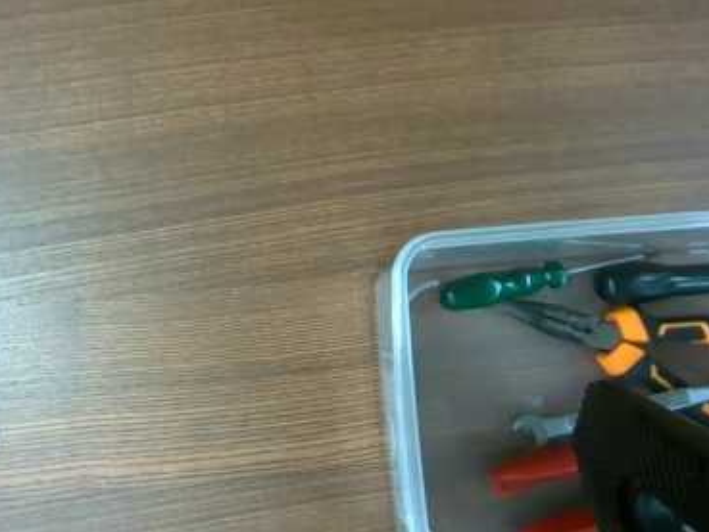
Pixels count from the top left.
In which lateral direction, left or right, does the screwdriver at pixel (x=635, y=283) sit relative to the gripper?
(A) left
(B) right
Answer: B
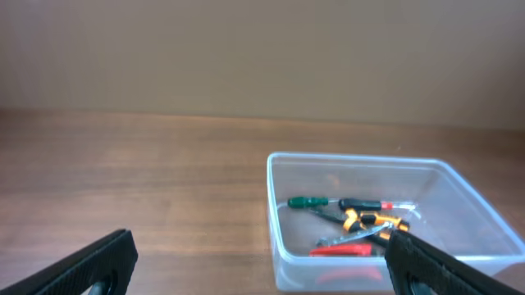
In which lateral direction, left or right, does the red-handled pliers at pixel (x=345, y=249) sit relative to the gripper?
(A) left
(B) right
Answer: B
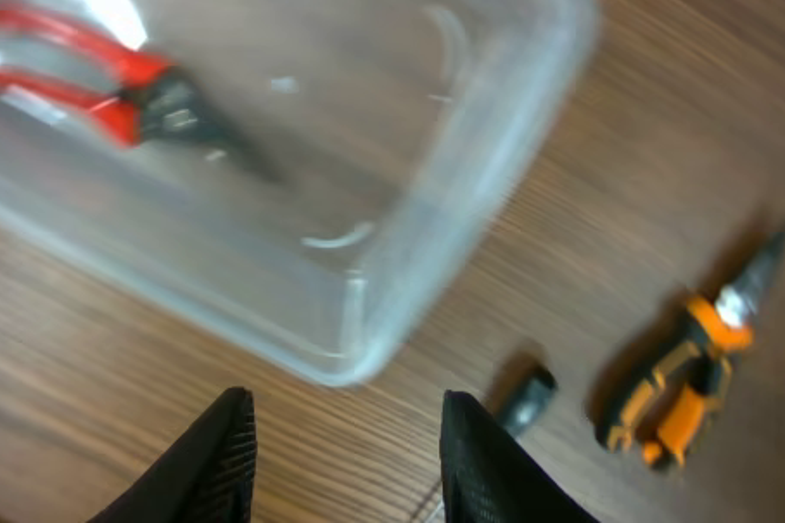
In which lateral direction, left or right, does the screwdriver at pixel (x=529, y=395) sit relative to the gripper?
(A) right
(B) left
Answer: A
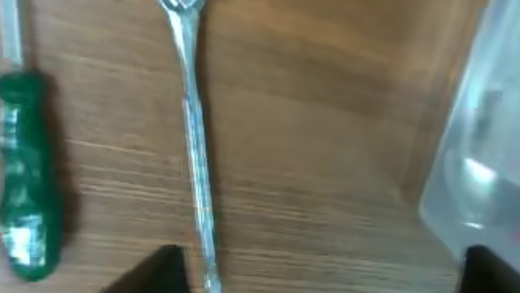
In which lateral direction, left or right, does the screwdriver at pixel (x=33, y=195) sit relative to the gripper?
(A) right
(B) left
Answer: B
